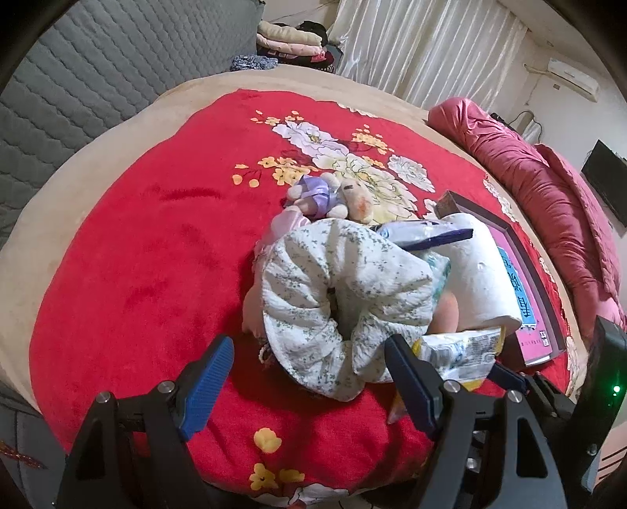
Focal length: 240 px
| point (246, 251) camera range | 0.207 m |
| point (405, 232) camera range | 0.148 m |
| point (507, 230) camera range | 0.396 m |
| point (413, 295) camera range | 0.112 m |
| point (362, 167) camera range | 0.381 m |
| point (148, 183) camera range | 0.220 m |
